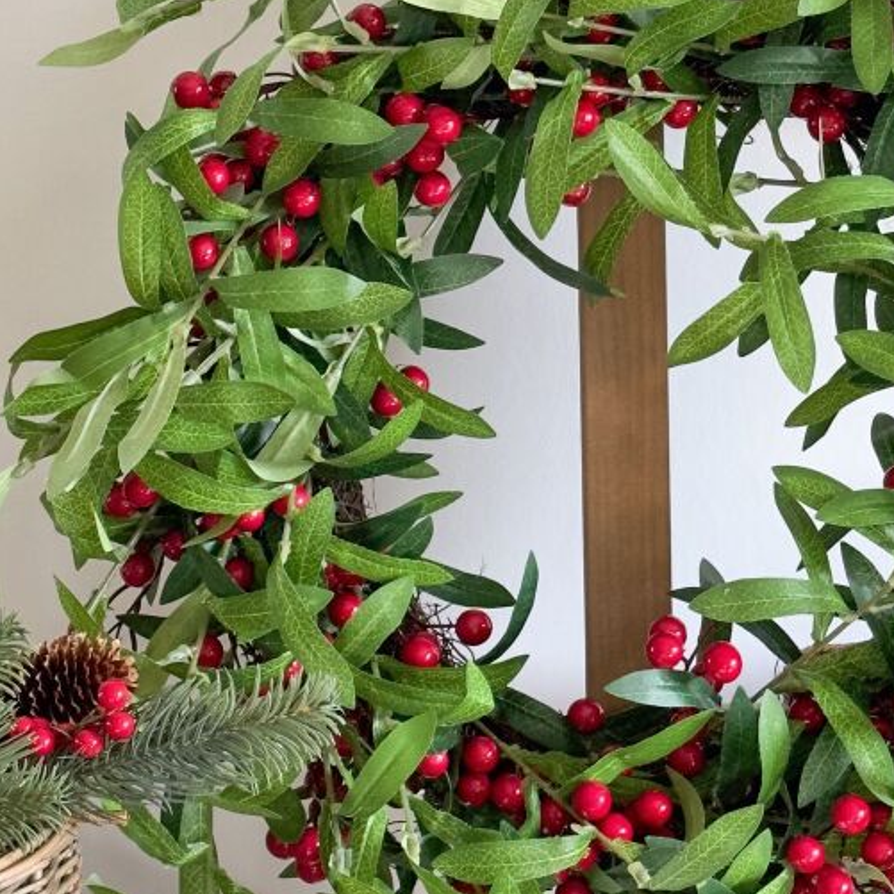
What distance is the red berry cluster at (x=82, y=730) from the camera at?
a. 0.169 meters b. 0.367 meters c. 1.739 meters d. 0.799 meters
d. 0.799 meters
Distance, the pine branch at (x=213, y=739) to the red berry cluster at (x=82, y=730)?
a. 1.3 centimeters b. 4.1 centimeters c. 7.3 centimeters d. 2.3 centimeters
b. 4.1 centimeters
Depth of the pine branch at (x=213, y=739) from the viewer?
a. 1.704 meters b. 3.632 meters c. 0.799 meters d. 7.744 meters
c. 0.799 meters
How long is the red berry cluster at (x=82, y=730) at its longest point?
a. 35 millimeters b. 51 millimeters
a. 35 millimeters
